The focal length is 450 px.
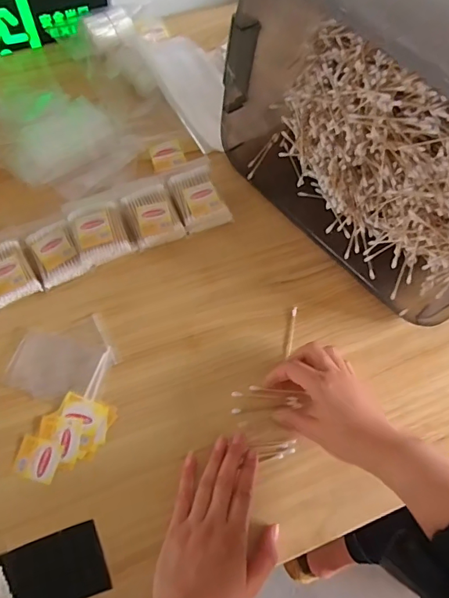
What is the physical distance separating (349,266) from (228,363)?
0.189m

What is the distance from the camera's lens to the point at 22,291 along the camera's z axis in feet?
1.727

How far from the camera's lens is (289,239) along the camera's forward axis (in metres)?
0.580

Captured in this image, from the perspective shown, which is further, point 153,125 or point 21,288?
point 153,125

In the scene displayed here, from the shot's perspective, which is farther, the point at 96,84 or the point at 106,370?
the point at 96,84

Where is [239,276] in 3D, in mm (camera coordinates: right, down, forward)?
(19, -29, 566)

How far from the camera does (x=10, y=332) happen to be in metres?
0.511

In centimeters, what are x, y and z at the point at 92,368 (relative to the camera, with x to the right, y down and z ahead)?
(-14.6, 7.7, 49.9)

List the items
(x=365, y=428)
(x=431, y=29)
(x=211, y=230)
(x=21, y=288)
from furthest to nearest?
(x=211, y=230) > (x=21, y=288) > (x=431, y=29) > (x=365, y=428)

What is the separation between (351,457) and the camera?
0.410 meters

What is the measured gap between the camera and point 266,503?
0.457 metres

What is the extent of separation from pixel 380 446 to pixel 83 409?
300mm

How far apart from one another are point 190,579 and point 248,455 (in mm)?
121

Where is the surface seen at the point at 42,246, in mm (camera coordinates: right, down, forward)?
(-218, -63, 543)

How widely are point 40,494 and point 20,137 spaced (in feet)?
1.480

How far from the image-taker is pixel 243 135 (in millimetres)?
629

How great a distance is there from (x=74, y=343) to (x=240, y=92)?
14.29 inches

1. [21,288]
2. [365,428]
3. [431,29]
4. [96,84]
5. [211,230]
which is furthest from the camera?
[96,84]

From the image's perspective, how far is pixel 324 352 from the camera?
0.474m

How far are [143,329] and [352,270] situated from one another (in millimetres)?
261

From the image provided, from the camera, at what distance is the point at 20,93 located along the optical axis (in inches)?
25.99

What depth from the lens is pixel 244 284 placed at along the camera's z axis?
0.561m

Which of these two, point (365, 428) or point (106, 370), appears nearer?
point (365, 428)
